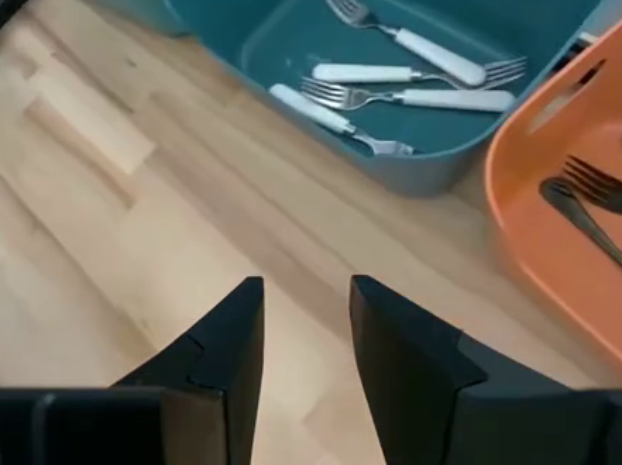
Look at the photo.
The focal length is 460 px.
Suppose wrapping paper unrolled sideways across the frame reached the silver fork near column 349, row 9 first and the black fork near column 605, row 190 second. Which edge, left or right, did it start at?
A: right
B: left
B: left
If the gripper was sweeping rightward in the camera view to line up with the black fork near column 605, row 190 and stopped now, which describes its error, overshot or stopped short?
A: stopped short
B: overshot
A: stopped short
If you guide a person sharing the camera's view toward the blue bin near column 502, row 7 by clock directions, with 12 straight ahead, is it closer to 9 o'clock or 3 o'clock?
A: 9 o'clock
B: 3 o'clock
B: 3 o'clock
